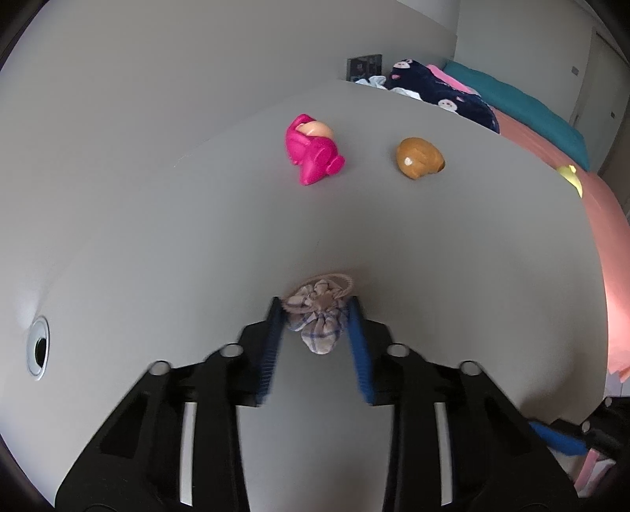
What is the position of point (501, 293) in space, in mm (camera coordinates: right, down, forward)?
(130, 29, 133)

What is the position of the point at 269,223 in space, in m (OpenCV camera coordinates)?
(-0.033, -0.020, 0.169)

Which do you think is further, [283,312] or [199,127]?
[199,127]

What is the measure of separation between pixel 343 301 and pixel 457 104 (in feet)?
1.853

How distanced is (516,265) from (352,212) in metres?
0.141

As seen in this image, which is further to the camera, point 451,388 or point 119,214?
point 119,214

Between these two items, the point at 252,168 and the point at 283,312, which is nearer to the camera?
the point at 283,312

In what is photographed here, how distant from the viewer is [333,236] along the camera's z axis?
0.161 m

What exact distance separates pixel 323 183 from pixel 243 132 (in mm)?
142

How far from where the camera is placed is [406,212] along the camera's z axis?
17.4cm

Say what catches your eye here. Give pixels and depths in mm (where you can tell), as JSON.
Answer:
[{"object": "teal pillow", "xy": [524, 106]}, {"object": "grey table", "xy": [158, 236], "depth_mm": 165}, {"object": "pink toy", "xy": [313, 152], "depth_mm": 175}, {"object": "brown toy", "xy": [419, 158], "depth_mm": 183}, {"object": "pink sheet", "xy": [614, 244]}, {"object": "grey wall", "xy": [158, 79], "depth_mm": 152}]

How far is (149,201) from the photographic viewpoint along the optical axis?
0.628ft

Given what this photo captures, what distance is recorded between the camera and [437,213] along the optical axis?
174 mm

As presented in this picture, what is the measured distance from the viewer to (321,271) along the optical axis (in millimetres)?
146

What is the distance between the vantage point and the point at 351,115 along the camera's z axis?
276 mm

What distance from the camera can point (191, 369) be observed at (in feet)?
0.226

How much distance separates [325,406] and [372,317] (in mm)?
55

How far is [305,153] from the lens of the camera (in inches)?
7.11
